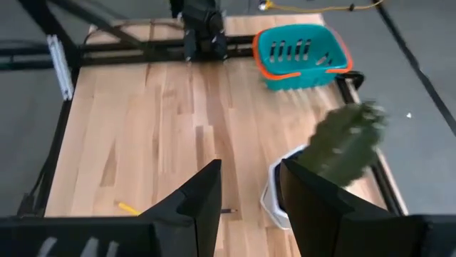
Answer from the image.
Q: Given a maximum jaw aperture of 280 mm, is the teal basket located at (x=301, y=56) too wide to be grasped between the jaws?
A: No.
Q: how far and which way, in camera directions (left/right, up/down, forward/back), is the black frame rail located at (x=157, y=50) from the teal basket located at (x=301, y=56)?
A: Left 427 mm, up 2 mm and back 47 mm.
